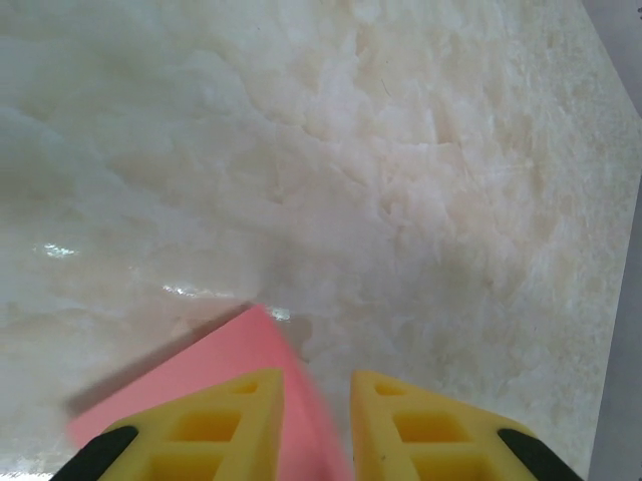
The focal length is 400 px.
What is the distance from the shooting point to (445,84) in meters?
0.298

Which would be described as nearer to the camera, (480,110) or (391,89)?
(391,89)

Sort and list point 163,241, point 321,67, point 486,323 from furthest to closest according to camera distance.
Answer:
1. point 486,323
2. point 321,67
3. point 163,241

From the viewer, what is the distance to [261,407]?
71 mm

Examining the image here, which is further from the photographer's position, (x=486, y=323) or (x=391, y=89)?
(x=486, y=323)

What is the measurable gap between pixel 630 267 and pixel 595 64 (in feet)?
1.208

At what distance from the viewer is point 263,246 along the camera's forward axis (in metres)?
0.210

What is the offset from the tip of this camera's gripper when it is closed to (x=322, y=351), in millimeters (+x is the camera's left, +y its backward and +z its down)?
(-4, -147, 31)

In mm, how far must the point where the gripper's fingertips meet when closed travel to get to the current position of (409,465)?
41

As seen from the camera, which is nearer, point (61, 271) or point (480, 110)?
point (61, 271)

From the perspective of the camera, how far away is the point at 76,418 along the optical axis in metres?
0.162

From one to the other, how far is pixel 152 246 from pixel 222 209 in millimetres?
37

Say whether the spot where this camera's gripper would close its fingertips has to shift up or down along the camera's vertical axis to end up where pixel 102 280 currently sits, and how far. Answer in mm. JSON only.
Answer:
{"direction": "up", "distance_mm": 19}

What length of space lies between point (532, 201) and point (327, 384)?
11.51 inches

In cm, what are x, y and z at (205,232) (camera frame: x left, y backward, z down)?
(5.3, -19.0, -0.5)

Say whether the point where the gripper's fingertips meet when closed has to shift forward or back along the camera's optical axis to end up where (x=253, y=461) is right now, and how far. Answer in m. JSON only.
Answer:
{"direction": "back", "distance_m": 0.037}

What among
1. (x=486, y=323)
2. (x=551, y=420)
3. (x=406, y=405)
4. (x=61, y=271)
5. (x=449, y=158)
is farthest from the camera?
(x=551, y=420)

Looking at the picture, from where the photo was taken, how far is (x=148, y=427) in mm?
64

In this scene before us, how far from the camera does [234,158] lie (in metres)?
0.197

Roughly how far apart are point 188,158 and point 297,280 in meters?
0.089

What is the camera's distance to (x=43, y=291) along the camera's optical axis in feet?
0.500

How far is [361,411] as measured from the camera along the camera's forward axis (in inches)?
3.01

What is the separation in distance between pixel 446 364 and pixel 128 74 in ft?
0.980

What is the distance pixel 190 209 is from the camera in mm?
185

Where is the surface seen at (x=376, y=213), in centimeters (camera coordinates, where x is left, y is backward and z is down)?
(-4.1, -26.1, -2.0)

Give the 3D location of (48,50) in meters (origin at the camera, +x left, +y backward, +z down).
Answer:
(0.101, -0.148, -0.073)
